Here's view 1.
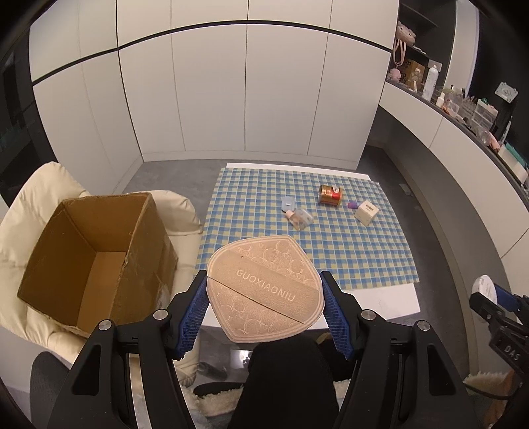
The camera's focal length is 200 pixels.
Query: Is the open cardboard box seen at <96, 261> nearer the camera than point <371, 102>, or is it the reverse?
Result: the open cardboard box seen at <96, 261>
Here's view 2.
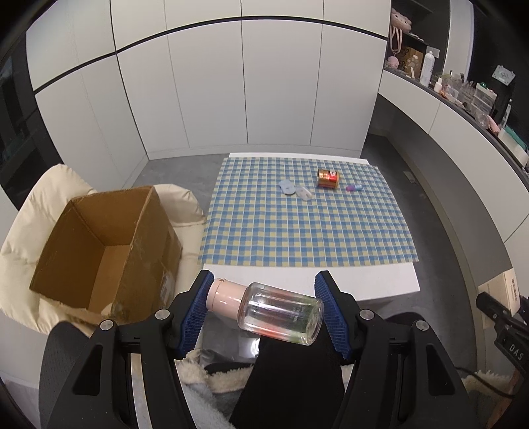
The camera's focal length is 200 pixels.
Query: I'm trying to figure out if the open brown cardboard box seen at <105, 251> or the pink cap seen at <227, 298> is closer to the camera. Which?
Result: the pink cap
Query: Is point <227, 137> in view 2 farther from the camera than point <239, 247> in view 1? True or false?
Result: true
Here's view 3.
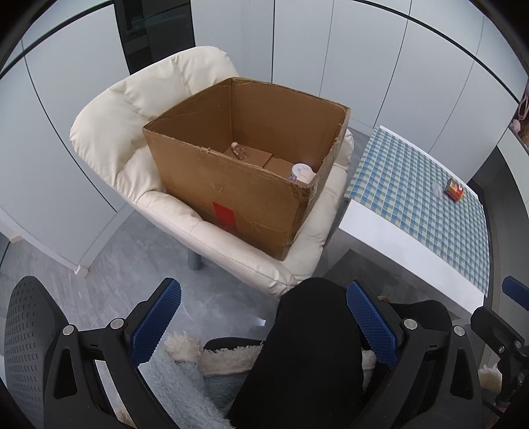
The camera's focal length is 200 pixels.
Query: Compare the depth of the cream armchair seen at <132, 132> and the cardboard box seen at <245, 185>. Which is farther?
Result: the cream armchair
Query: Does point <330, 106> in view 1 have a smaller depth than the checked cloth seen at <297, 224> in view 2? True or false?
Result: false
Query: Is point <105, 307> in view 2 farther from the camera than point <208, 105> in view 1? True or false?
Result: false
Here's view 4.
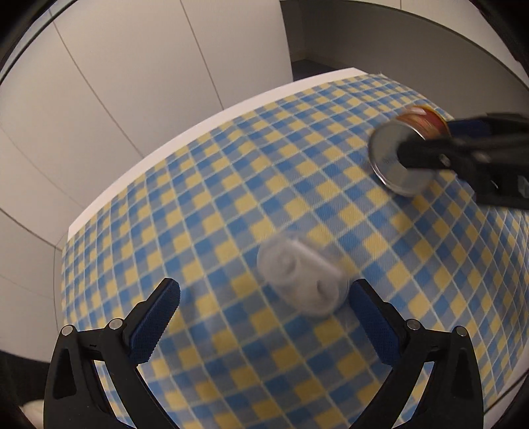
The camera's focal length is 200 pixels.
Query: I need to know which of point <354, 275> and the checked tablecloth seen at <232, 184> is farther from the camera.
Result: the checked tablecloth seen at <232, 184>
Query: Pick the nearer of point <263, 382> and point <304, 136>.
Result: point <263, 382>
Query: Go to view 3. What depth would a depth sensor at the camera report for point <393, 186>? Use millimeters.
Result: 473 mm
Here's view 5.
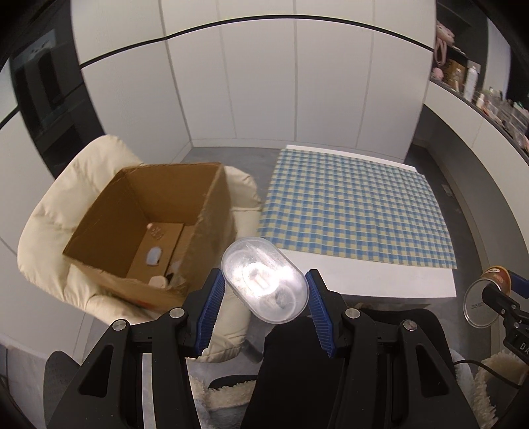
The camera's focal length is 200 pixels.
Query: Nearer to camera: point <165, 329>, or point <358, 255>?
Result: point <165, 329>
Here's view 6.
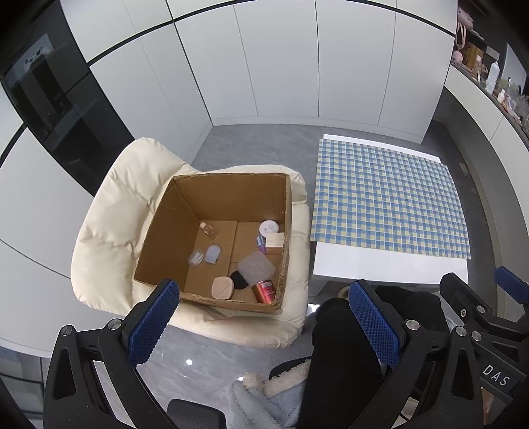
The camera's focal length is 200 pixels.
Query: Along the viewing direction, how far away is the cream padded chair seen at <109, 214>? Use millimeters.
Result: 424 mm
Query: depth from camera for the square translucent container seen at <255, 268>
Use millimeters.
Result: 531 mm
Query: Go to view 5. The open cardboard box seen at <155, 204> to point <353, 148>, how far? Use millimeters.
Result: 1417 mm
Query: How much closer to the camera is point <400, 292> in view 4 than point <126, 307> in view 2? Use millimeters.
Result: 136 mm
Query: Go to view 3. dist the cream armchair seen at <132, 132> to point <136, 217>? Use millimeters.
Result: 755 mm
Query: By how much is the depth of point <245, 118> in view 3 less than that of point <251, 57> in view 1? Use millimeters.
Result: 412 mm
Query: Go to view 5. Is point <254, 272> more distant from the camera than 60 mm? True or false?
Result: true
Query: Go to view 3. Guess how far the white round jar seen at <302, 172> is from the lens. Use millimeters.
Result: 458 mm
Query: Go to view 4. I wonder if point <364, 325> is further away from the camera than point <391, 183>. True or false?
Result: false
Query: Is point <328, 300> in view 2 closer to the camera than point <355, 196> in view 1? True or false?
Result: true
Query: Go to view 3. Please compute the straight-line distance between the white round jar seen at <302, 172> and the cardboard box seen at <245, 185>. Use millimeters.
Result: 234 mm
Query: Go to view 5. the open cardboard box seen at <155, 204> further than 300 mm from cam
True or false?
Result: true
